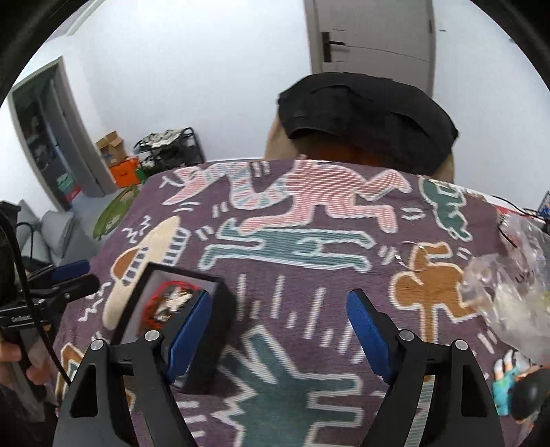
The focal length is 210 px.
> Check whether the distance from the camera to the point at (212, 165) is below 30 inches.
Yes
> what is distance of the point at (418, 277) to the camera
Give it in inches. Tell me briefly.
The depth is 8.7 inches.
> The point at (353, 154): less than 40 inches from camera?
Yes
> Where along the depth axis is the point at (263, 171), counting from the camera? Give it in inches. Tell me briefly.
Looks like 14.4 inches.
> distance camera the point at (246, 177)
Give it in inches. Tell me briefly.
Somewhere near 14.8 inches.
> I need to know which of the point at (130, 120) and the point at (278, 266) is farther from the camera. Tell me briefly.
The point at (130, 120) sits farther back.
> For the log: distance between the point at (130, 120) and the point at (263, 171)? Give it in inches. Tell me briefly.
roughly 84.9 inches
